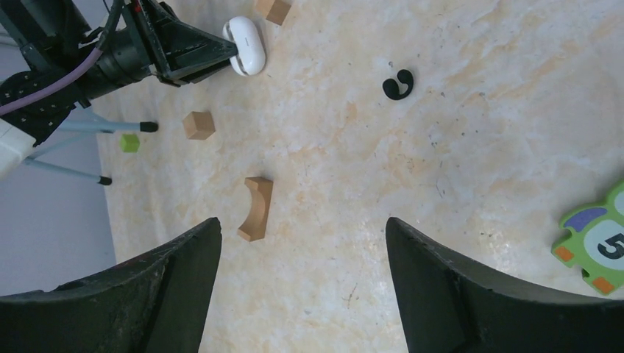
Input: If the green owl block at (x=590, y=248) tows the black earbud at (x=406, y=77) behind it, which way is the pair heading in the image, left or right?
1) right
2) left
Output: 1) right
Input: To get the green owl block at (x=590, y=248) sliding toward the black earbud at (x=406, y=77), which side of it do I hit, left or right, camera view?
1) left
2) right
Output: 2) right
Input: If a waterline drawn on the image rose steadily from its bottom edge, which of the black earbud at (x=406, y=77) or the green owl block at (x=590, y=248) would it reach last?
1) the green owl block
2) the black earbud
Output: 2) the black earbud
